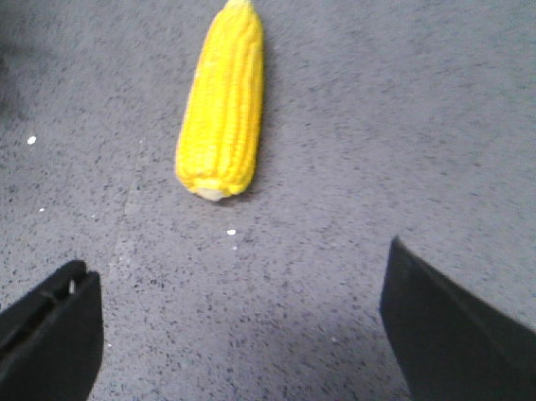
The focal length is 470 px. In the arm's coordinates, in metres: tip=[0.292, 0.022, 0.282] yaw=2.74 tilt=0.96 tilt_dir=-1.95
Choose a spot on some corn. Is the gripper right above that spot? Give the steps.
Corn: at (217, 146)
Going straight down, the gripper lands at: (254, 397)
Offset right in the picture ≈ -0.017 m
Offset up in the picture ≈ 0.132 m
Picture right, in the arm's axes = (cos(yaw), sin(yaw)) = (cos(2.74), sin(2.74)) = (-0.920, 0.391)
Picture up, in the arm's axes = (-sin(yaw), cos(yaw)) = (-0.391, -0.920)
Move = offset right × picture right + offset up × picture up = -0.017 × (-0.920, 0.391) + 0.132 × (-0.391, -0.920) = (-0.036, -0.128) m
New position = tip + move = (0.292, 0.022) + (-0.036, -0.128) = (0.256, -0.106) m
Distance to move = √((-0.036)² + (-0.128)²) = 0.133 m
Lined up (within 0.02 m)? 0.133 ≥ 0.02, so no
